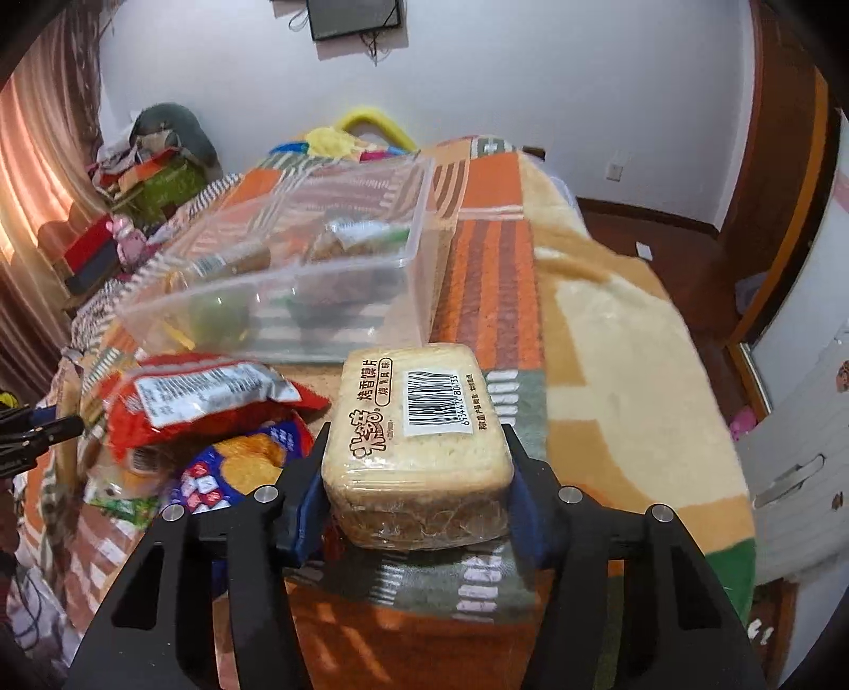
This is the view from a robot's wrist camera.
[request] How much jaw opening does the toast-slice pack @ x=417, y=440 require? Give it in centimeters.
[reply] To fit around the toast-slice pack @ x=417, y=440, the fingers should spread 5.5 centimeters.
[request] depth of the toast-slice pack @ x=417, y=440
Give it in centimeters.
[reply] In camera coordinates, the toast-slice pack @ x=417, y=440 has a depth of 9.6 centimeters.
